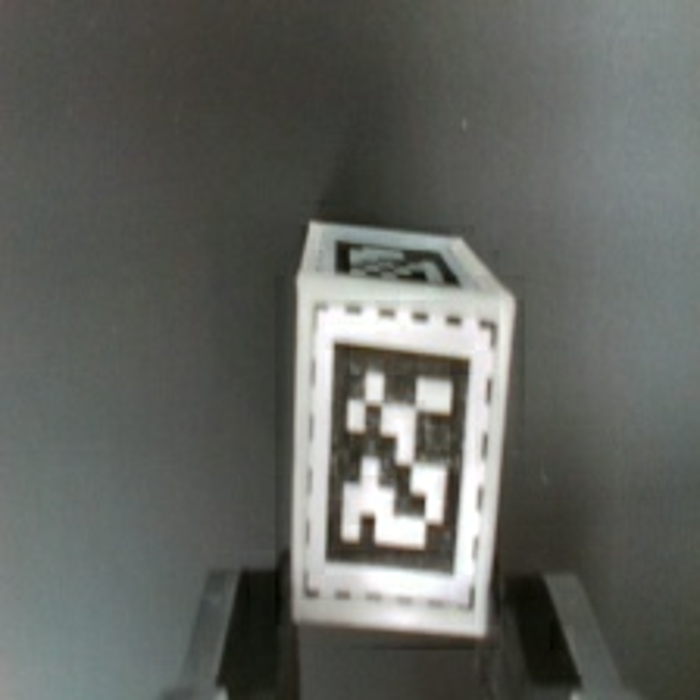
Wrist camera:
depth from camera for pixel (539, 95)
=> around 9.6 cm
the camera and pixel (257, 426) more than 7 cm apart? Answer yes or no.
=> yes
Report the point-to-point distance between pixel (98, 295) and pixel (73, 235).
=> around 0.8 cm
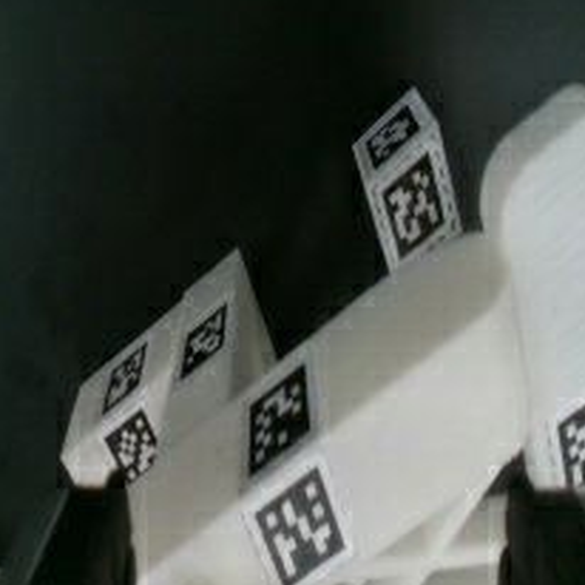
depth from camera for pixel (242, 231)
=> around 21.1 cm
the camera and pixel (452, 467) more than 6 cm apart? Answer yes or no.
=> yes
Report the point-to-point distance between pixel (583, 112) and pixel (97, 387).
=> around 20.2 cm
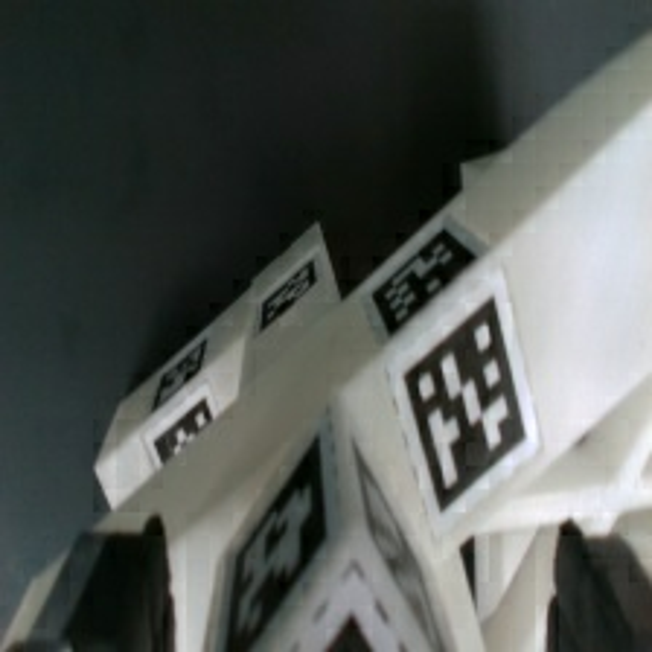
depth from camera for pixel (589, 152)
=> around 8.7 cm
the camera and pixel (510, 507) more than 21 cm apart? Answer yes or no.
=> no
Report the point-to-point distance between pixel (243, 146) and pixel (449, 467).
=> around 11.4 cm
